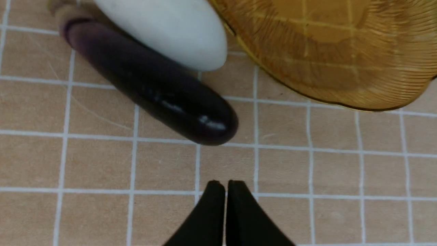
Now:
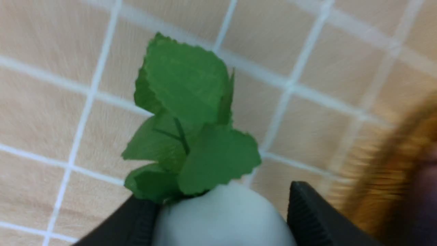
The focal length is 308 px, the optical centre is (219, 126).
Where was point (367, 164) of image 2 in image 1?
out of view
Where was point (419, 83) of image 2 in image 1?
out of view
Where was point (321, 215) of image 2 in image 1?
on the gripper
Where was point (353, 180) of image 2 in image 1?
out of view
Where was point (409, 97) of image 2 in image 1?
out of view
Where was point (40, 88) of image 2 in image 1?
out of view
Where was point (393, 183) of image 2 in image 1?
out of view
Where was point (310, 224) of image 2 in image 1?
on the gripper
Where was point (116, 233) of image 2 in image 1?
on the gripper
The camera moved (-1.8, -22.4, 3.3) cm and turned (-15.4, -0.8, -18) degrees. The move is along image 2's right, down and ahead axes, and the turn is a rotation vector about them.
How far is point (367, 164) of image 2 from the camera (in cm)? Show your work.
In image 1: out of view, so can't triangulate
Depth ~ 18.5 cm
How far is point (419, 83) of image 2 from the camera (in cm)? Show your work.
In image 1: out of view, so can't triangulate
Depth ~ 17.8 cm
